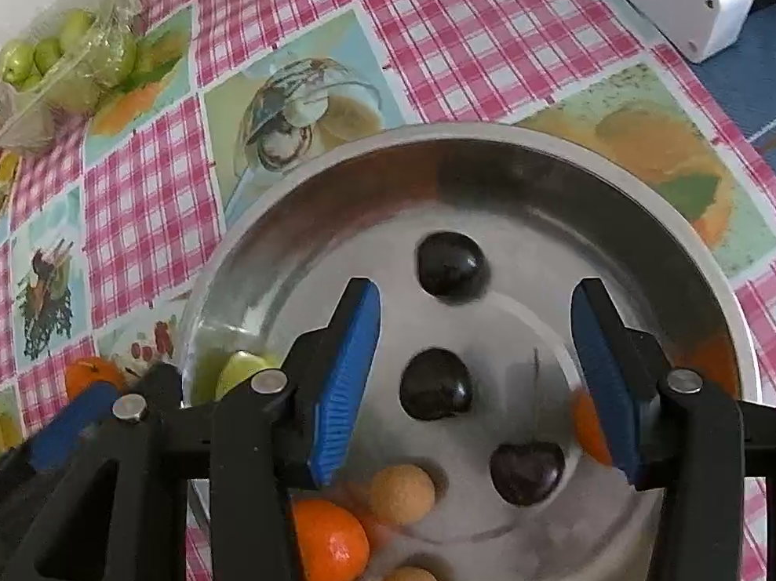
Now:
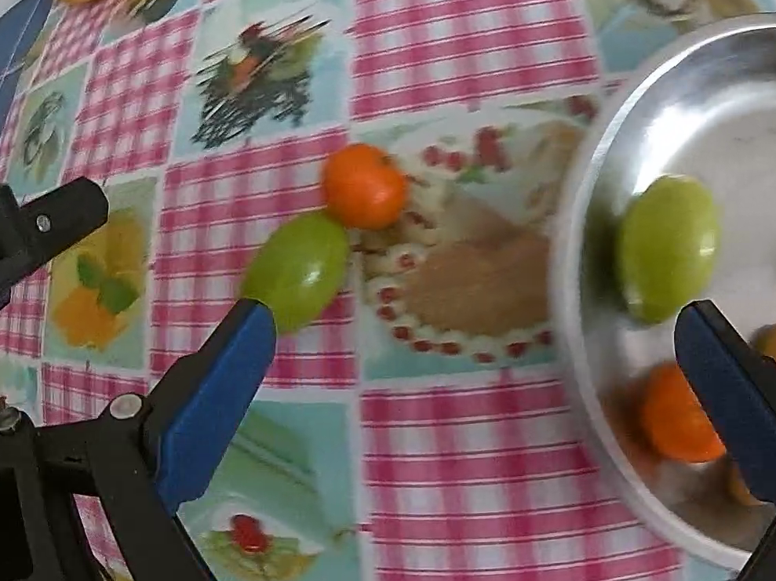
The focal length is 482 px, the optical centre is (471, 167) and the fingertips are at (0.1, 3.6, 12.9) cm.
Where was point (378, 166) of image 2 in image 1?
[89, 374]
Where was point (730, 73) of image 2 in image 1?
[313, 222]
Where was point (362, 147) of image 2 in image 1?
[84, 360]
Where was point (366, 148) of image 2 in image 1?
[81, 362]
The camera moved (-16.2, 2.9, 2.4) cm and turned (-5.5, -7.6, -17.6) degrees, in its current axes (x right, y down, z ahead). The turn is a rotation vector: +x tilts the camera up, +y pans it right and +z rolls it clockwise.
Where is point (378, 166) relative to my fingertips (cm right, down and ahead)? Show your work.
Same point in image 1: (89, 374)
Lens distortion: too large to triangulate
Depth by eye ≈ 18.5 cm
Right of the camera = (x − centre x) × depth ÷ focal length = (378 − 471) × 18.5 ÷ 482 = -3.6 cm
Down from the camera = (y − centre y) × depth ÷ focal length = (166 − 167) × 18.5 ÷ 482 = 0.0 cm
From the fingertips = (right, down, depth) − fingertips = (-3.6, 0.0, 18.5) − (0.1, 3.6, 12.9) = (-3.7, -3.6, 5.6) cm
Between the fingers? no
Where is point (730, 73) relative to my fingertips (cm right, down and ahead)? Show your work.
Same point in image 1: (313, 222)
Lens distortion: too large to triangulate
Depth by eye ≈ 18.9 cm
Right of the camera ≈ 11.5 cm
Down from the camera ≈ -4.2 cm
From the fingertips = (right, down, depth) − fingertips = (11.5, -4.2, 18.9) − (0.1, 3.6, 12.9) = (11.4, -7.8, 6.0) cm
Between the fingers? no
